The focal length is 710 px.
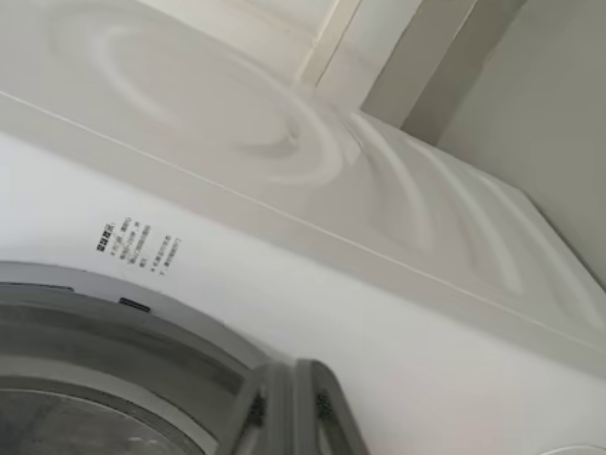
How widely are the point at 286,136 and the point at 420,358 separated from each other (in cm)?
27.8

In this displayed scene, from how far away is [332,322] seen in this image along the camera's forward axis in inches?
18.54

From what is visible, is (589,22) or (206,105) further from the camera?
(589,22)

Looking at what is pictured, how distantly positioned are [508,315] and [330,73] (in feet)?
3.215

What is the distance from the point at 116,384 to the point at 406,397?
8.20 inches

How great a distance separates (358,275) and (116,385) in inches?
7.00

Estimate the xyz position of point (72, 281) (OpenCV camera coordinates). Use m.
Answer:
(-0.146, 0.034, 0.430)

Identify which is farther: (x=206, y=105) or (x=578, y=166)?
(x=578, y=166)

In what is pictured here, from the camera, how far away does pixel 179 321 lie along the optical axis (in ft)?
1.440

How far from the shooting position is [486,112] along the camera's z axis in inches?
46.56

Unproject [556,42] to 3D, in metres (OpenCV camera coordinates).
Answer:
(0.362, -0.262, 1.072)

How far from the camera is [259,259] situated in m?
0.447

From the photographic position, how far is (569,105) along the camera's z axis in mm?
964

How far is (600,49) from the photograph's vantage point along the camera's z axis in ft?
3.137

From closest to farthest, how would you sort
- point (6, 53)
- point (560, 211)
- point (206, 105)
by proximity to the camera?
point (6, 53)
point (206, 105)
point (560, 211)

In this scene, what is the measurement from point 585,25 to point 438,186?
398mm

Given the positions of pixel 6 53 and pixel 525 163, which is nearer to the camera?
pixel 6 53

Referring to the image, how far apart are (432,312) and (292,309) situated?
96 millimetres

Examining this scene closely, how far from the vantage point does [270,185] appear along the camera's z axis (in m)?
0.534

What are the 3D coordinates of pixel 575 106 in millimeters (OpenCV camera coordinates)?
(348, -152, 949)

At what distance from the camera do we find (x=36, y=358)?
0.433m

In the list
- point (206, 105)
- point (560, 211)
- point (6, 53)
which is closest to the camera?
point (6, 53)

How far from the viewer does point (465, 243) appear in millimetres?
652
